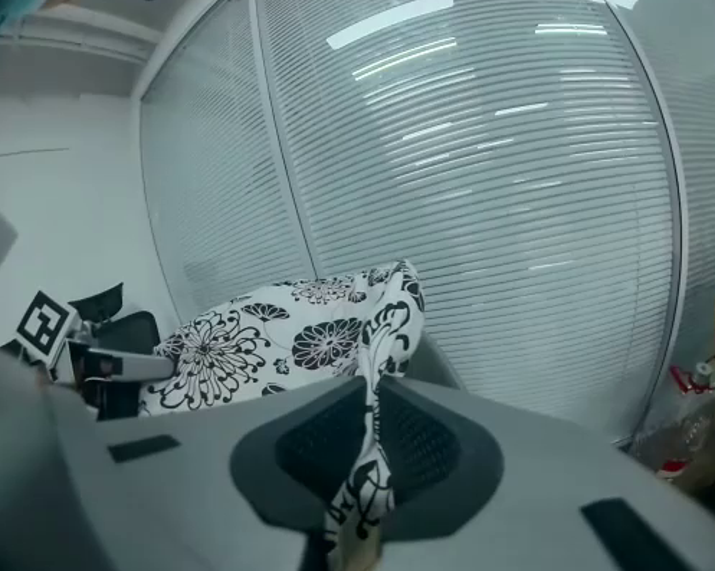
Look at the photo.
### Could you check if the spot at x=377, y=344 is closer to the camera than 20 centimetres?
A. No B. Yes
B

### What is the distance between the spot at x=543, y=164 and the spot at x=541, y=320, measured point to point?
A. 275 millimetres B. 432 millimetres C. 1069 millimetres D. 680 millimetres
A

